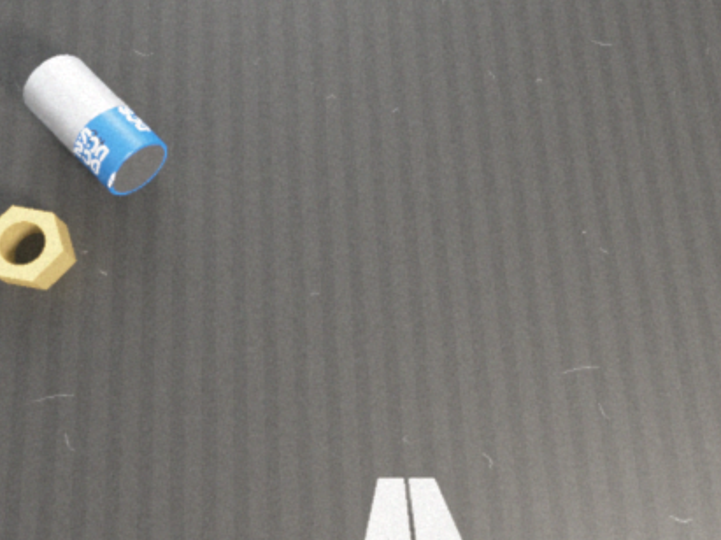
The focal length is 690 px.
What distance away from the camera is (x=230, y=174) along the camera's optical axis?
34.1 centimetres

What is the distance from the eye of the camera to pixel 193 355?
0.317 metres

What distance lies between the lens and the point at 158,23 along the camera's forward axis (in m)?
0.360

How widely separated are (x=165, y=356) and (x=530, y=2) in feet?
0.867

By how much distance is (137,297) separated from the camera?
1.059 ft

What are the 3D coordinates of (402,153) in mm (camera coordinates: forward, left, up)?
(348, -21, 59)

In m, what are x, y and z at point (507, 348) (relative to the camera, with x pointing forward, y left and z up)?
(0.325, -0.069, -0.037)

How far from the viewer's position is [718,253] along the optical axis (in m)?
0.343

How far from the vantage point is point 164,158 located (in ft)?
1.090

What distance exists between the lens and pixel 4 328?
31.6 cm

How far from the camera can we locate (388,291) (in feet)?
1.081
